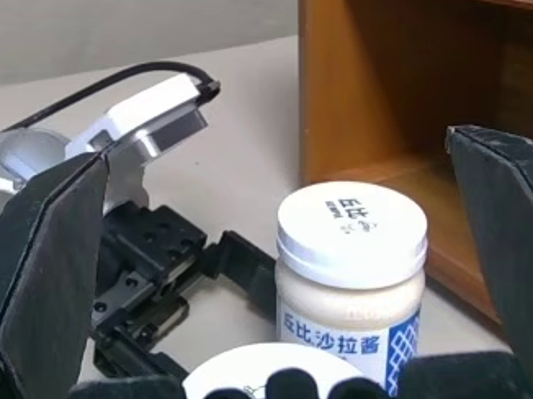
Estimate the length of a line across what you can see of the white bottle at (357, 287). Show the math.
Physical span ≈ 5.2 cm
Edge pixels: (276, 285), (421, 290)
Span in the image = √((421 − 276)² + (290 − 285)²) = 145 px
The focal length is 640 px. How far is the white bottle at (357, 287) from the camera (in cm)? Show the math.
Distance = focal length × physical span ÷ span in the image = 640 × 5.2 ÷ 145 = 23.0 cm
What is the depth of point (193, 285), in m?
0.337
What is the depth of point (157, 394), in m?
0.061
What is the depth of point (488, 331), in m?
0.300
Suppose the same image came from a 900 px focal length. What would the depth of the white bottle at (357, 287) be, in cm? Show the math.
Distance = focal length × physical span ÷ span in the image = 900 × 5.2 ÷ 145 = 32.3 cm
